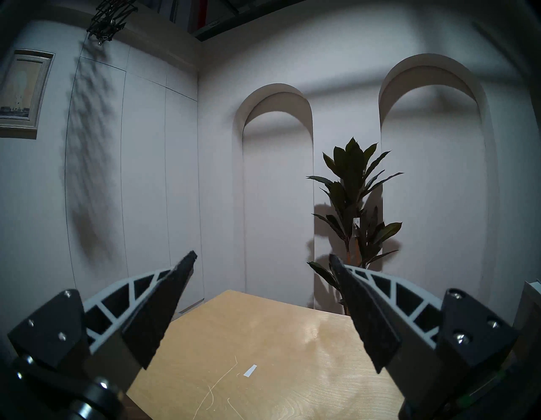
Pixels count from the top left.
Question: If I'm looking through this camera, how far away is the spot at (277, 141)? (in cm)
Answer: about 192.6 centimeters

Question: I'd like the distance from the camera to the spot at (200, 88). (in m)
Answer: about 2.079 meters

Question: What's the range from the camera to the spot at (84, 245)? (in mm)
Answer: about 1207 millimeters

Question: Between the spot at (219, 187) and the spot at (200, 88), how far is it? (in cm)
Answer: about 109.6 centimeters

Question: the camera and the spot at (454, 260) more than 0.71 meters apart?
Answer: yes

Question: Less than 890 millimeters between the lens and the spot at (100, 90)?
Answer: no

